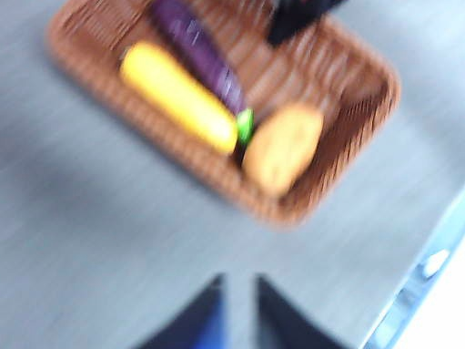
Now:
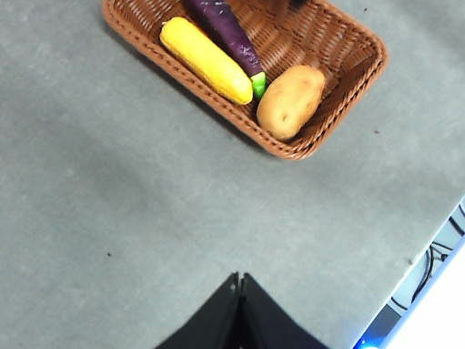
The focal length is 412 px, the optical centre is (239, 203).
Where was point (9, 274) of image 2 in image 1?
out of view
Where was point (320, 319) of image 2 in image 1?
out of view
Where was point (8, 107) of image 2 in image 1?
out of view
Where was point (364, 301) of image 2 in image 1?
out of view
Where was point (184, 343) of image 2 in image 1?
on the gripper
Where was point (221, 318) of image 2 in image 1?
on the gripper
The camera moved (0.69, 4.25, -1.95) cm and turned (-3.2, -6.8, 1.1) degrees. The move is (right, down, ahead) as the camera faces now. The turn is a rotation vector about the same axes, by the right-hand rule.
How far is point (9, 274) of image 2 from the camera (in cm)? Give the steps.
In image 1: out of view, so can't triangulate
Depth ≈ 42.8 cm
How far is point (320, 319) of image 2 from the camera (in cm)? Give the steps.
In image 1: out of view, so can't triangulate
Depth ≈ 44.0 cm
